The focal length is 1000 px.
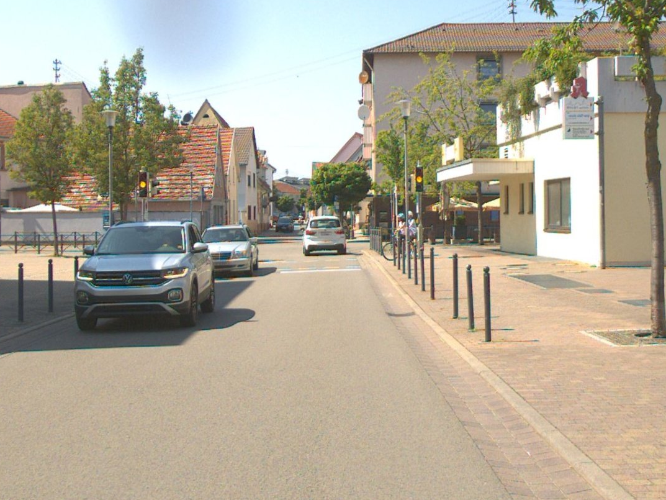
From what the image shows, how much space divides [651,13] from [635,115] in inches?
548

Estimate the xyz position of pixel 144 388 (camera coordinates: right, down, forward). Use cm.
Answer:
(-174, 121, 936)

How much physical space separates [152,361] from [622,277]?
48.0 feet

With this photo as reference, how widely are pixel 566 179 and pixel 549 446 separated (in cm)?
2341

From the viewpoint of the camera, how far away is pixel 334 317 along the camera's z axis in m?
16.9

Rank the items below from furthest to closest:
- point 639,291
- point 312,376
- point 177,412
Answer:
point 639,291 > point 312,376 > point 177,412

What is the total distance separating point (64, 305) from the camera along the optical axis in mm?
19855

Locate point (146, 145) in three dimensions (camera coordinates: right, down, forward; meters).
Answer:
(-7.07, -3.80, 38.14)

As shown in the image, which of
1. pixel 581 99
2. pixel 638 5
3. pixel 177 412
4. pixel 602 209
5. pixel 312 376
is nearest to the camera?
pixel 177 412

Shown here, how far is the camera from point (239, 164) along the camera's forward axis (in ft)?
255

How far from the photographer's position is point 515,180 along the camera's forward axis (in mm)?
35759

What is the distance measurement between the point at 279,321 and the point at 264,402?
7.40m

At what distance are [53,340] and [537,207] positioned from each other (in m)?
21.6

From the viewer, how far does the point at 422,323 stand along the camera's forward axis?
16.2 meters

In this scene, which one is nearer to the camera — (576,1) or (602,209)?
(576,1)

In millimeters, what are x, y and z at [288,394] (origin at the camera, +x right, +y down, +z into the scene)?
(-392, 1231, 9027)

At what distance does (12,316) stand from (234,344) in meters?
6.31

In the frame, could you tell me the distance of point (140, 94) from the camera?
128ft

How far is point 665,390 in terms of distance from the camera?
8875 millimetres

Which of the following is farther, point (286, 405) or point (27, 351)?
point (27, 351)

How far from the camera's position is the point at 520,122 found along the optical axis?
3435cm

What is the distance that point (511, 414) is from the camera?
8.28 meters
